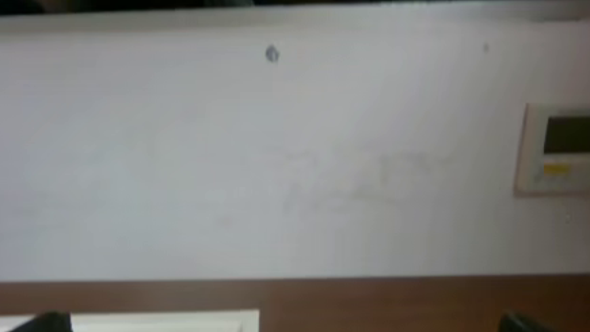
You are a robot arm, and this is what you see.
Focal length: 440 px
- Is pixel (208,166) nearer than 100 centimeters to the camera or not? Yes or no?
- yes
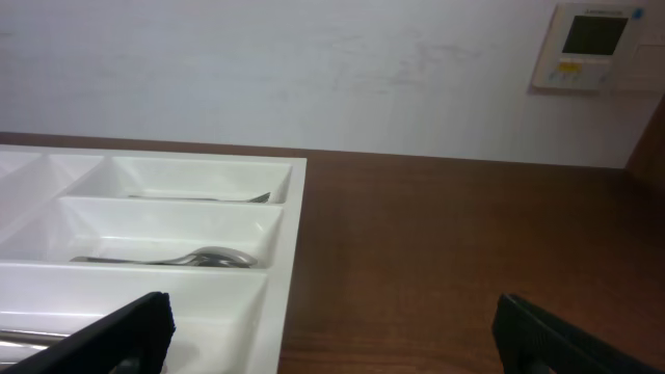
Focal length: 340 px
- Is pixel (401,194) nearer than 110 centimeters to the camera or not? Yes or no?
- yes
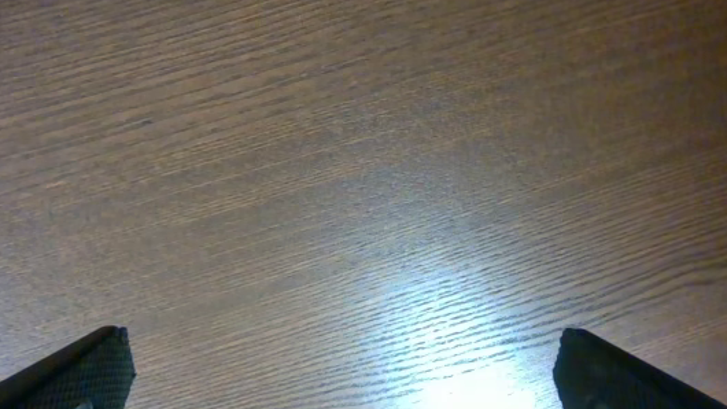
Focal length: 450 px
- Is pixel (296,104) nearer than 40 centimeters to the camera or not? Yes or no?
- yes
